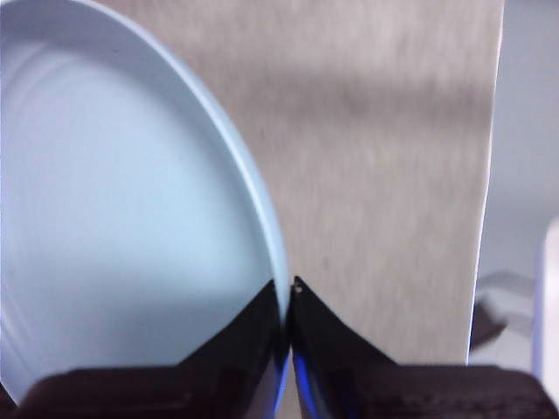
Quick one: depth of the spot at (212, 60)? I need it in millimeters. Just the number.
575
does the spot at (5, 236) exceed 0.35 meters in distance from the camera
no
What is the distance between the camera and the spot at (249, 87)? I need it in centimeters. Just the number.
53.2
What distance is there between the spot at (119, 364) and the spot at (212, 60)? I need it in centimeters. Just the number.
49.4
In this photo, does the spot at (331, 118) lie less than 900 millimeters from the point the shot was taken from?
yes
